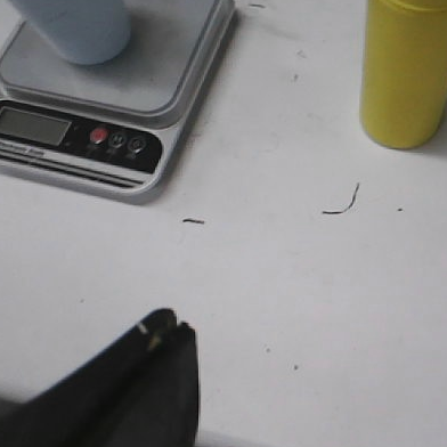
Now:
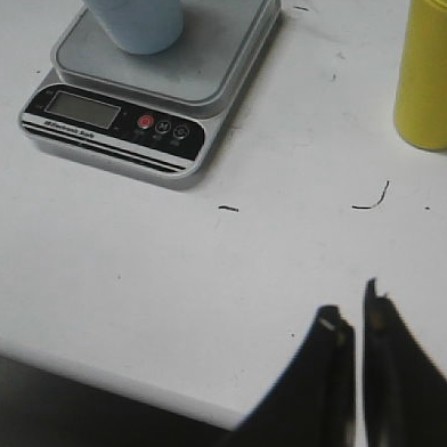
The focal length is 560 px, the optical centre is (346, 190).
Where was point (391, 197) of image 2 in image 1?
[362, 200]
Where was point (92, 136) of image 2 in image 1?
[43, 153]
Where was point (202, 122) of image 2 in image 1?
[158, 133]
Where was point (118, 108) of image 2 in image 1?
[67, 123]
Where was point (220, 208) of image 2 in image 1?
[185, 221]
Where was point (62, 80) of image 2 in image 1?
[5, 95]
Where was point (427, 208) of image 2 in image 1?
[399, 209]
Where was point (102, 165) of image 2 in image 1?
[54, 184]
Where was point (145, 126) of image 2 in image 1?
[98, 139]
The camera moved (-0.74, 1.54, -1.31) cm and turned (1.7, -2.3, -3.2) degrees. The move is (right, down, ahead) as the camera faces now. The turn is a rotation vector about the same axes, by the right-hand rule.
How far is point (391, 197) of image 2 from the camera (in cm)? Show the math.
In image 1: (362, 200)
Lens distortion: small
With the camera's turn undone = (362, 200) rotated by (-1.7, 2.3, 3.2) degrees = (384, 218)
Shift in y = 218 - 197 = 21 px
Pixels from centre = 218 - 190 = 28 px
Depth = (focal length × move down - pixels from centre × move ahead) / shift = (560 × 1.54 - 28 × (-1.31)) / 21 = (862.4 - (-36.68)) / 21 = 899.08 / 21 = 42.8 cm
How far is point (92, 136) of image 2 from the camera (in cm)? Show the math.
In image 1: (43, 153)
Lens distortion: small
With the camera's turn undone = (43, 153) rotated by (-1.7, 2.3, 3.2) degrees = (74, 154)
Shift in x = 74 - 92 = -18 px
Pixels from centre = 74 - 346 = -272 px
Depth = (focal length × move right - pixels from centre × move ahead) / shift = (560 × (-0.74) - (-272) × (-1.31)) / (-18) = (-414.4 - 356.32) / (-18) = -770.72 / (-18) = 42.8 cm
